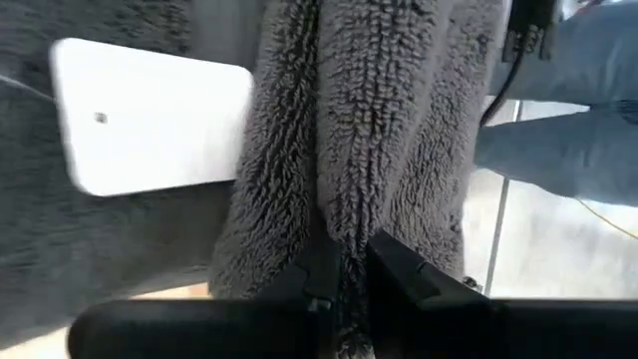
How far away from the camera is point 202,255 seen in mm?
140

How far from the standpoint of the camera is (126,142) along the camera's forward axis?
0.383 ft

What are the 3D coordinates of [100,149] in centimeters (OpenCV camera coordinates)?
(-7.8, -1.2, 11.2)

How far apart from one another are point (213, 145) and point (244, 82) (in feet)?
0.097

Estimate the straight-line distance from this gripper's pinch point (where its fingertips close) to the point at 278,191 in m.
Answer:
0.030

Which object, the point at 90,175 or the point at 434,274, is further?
the point at 90,175

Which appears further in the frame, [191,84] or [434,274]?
[191,84]

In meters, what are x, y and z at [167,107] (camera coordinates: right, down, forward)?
(-0.059, -0.029, 0.123)

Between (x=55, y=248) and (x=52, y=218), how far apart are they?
0.011 metres

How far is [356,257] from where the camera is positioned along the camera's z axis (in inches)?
3.50

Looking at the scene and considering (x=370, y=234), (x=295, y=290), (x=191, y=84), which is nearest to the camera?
(x=295, y=290)

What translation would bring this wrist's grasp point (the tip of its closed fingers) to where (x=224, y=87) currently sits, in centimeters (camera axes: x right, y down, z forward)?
(-5.0, -5.8, 2.3)

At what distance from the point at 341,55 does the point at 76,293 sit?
12.5 cm

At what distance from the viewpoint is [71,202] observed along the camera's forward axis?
11.0 centimetres

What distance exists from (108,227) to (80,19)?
0.232 ft

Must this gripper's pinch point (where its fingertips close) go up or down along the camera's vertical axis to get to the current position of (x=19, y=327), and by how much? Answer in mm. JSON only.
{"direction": "down", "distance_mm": 30}

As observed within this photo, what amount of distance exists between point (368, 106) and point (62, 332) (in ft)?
0.440

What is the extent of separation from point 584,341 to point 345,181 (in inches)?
2.66

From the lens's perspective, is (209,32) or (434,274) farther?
(209,32)

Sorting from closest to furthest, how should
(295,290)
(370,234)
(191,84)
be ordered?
(295,290) < (370,234) < (191,84)

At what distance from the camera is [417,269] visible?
0.231 feet

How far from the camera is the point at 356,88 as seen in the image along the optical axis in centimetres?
9.8

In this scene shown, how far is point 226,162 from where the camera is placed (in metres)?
0.138

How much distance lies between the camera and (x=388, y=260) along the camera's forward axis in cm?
7.5

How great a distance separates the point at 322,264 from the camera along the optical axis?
72 millimetres

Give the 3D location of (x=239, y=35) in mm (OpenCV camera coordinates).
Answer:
(-33, -60, 130)
